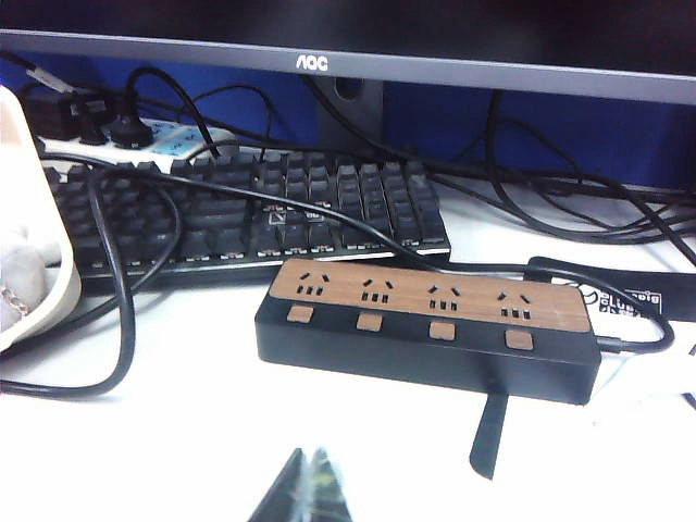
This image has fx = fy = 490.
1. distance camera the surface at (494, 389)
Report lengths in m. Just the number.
0.287
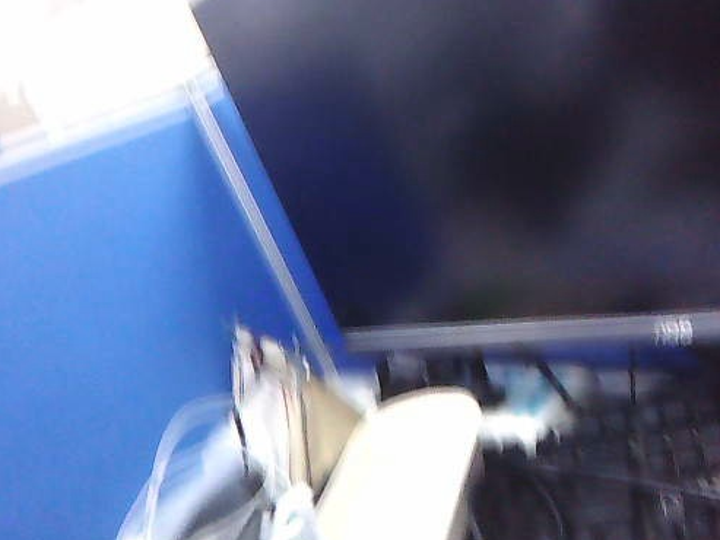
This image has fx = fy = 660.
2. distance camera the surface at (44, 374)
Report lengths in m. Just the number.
0.665
